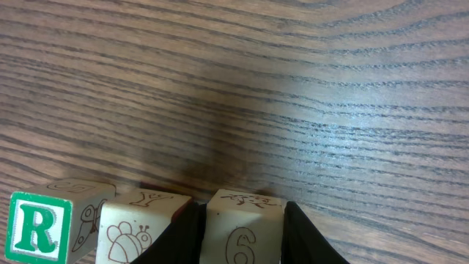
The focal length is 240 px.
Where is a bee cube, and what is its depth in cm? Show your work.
Position in the image: (245, 215)
Edge pixels: (206, 225), (281, 235)
Span in the image = √((281 − 206)² + (235 − 225)²) = 76 px
Physical span ≈ 2.8 cm
Distance from the camera = focal length × physical span / span in the image = 240 × 2.8 / 76 = 8.8 cm
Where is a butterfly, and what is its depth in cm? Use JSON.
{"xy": [91, 212], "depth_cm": 11.1}
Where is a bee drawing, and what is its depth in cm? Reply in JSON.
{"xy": [130, 244], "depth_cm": 9.5}
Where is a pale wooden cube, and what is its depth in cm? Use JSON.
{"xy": [54, 215], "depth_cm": 9.9}
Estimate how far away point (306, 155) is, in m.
0.116
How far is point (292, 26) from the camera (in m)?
0.118
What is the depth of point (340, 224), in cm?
11.4
